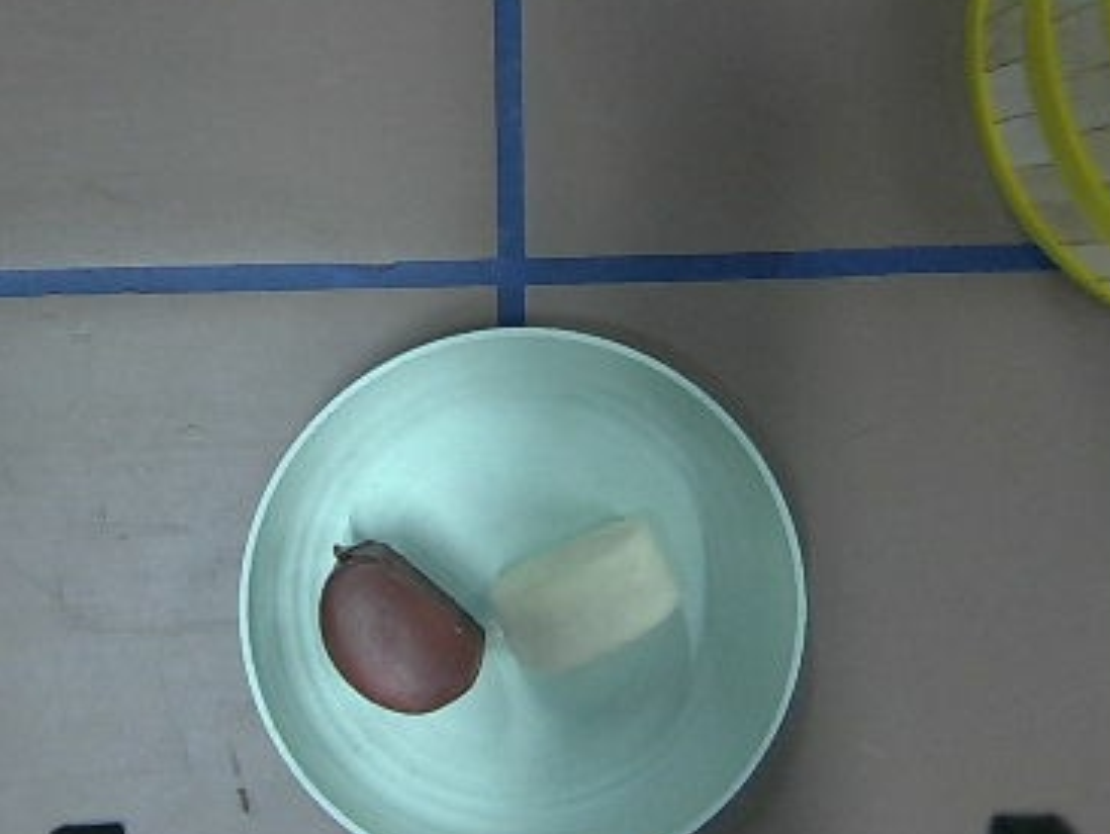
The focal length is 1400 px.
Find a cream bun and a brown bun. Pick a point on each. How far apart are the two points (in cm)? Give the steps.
Cream bun: at (586, 595), depth ≈ 48.0 cm
Brown bun: at (404, 635), depth ≈ 48.0 cm
Difference across the image ≈ 6.4 cm
Depth difference = 48.0 - 48.0 = 0.0 cm
Distance = √(difference across the image² + depth difference²) = √(6.4² + 0.0²) = 6.4 cm
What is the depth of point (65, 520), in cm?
52.1
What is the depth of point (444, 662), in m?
0.48
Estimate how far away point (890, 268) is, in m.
0.51
